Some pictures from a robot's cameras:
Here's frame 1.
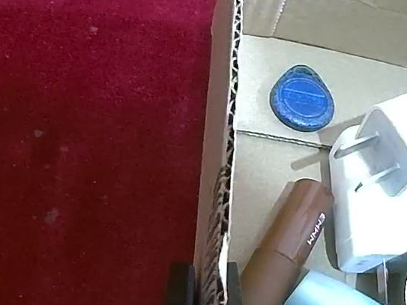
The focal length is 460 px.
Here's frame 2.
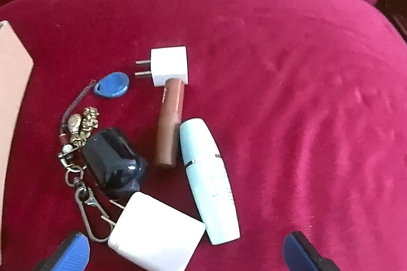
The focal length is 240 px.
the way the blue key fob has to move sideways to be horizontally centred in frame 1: left.
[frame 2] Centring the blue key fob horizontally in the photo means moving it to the right.
